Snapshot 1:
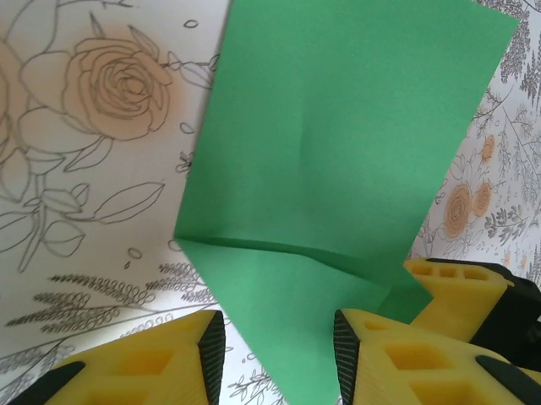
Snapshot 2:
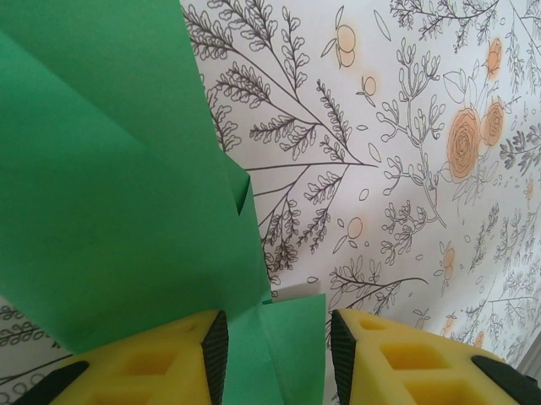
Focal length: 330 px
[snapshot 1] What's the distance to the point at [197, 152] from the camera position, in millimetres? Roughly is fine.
104 millimeters
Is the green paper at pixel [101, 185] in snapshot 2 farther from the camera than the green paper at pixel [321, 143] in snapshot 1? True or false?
false
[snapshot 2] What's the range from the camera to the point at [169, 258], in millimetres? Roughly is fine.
83 millimeters
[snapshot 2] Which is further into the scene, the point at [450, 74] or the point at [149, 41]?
the point at [450, 74]
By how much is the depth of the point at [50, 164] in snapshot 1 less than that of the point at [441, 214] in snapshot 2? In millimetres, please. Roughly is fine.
96 millimeters
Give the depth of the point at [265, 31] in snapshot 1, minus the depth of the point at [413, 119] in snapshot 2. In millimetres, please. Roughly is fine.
-40 millimeters
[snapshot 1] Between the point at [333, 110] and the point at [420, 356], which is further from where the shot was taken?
the point at [333, 110]
